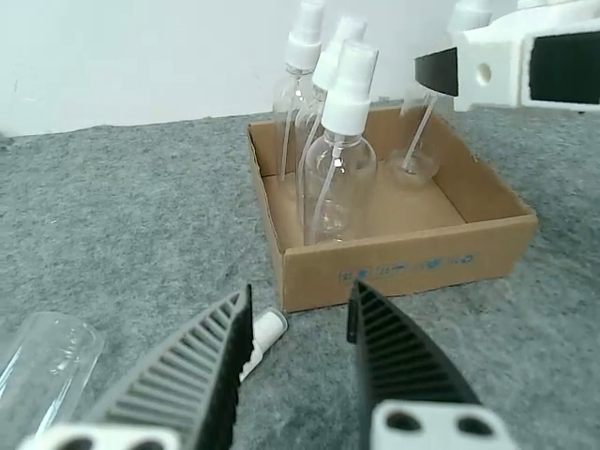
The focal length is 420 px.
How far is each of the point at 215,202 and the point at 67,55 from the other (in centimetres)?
21.3

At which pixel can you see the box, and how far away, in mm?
(403,267), 255 mm

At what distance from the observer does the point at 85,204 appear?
35.9 centimetres

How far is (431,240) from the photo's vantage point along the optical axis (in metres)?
0.24

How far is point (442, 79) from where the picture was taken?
22.1 cm

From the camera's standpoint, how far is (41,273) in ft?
1.00

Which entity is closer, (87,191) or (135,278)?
(135,278)

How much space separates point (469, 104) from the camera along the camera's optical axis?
20.3cm

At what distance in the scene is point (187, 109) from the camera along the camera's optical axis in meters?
0.46

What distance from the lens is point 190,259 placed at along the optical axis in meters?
0.31

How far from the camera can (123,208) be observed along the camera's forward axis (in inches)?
14.00

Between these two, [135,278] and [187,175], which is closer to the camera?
[135,278]

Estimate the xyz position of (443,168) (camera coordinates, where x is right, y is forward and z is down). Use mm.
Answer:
(122, 354, -49)

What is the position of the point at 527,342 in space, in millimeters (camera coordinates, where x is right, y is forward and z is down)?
(136, 251, 68)

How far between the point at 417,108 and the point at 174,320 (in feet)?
0.85

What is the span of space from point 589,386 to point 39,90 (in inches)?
20.08

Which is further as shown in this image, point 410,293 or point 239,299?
point 410,293
